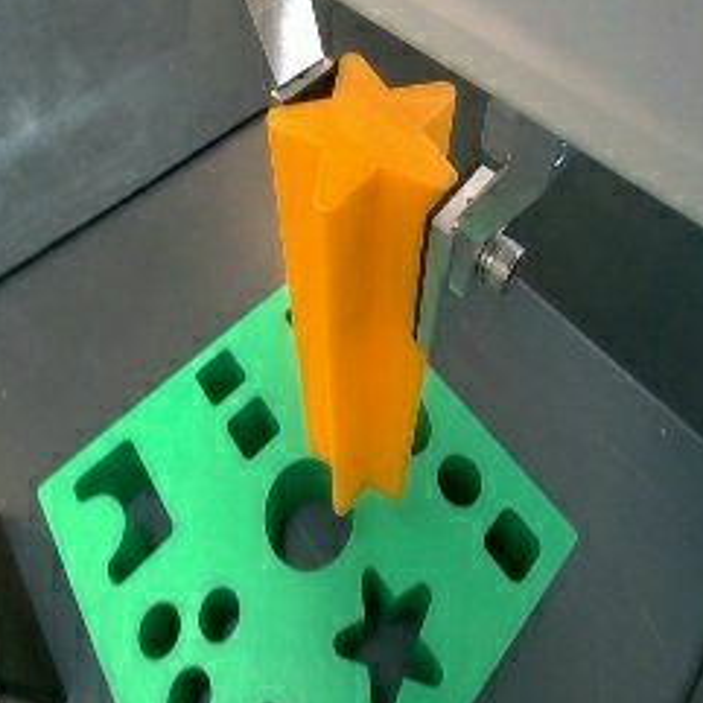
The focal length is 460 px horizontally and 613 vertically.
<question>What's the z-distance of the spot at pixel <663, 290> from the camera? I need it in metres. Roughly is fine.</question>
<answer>Approximately 0.33 metres.</answer>
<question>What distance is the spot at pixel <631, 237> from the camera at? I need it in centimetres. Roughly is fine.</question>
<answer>33 centimetres.</answer>
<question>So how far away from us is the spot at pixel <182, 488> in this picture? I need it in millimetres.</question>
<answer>272 millimetres.</answer>
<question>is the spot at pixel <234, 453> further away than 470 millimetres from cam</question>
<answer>no</answer>
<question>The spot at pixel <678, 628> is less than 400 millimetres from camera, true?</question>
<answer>yes</answer>
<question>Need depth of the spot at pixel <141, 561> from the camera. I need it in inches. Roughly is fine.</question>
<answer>Maybe 11 inches.</answer>
